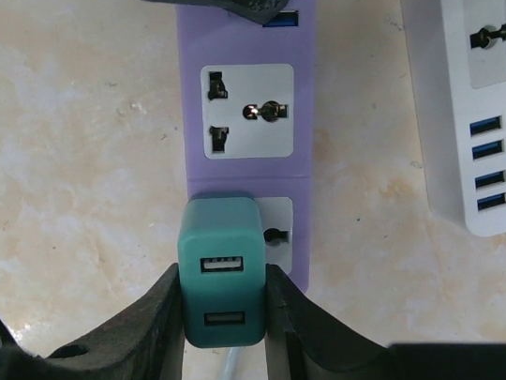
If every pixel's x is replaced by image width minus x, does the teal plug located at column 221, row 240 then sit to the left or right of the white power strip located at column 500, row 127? right
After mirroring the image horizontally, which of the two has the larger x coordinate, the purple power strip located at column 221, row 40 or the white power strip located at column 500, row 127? the purple power strip
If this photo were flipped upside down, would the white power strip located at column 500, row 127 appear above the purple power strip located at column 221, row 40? yes
